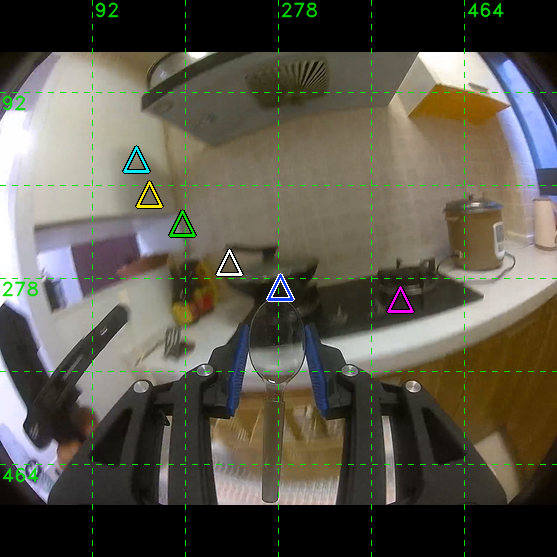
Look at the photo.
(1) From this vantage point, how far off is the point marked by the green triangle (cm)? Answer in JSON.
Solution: {"answer_cm": 101.1}
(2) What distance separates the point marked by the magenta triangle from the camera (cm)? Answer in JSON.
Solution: {"answer_cm": 53.7}
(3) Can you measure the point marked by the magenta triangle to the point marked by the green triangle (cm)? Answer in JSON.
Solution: {"answer_cm": 102.6}
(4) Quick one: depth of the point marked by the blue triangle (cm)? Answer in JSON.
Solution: {"answer_cm": 57.7}
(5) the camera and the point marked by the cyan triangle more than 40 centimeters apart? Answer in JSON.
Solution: {"answer": true}
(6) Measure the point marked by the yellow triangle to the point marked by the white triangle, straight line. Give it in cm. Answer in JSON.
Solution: {"answer_cm": 51.4}
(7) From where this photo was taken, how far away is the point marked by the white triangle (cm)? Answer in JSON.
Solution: {"answer_cm": 101.8}
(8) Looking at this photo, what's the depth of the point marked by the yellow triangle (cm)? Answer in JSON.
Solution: {"answer_cm": 78.9}
